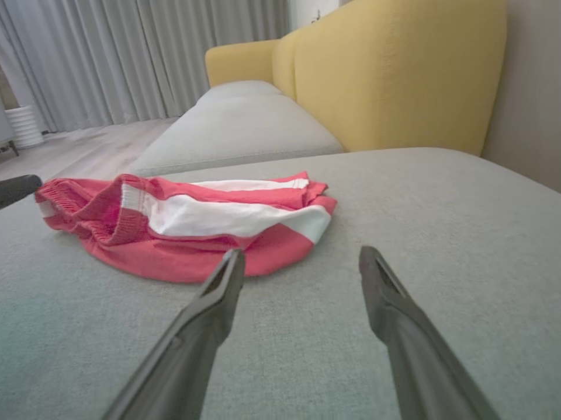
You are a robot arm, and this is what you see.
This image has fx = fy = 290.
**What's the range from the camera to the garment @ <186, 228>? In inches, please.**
about 9.3 in

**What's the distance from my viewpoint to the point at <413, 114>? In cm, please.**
about 64.5 cm

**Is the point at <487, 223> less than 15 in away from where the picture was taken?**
yes

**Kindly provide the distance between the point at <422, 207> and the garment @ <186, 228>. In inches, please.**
about 9.8 in

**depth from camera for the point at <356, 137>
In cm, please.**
about 76.2 cm

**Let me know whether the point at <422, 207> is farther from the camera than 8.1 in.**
yes

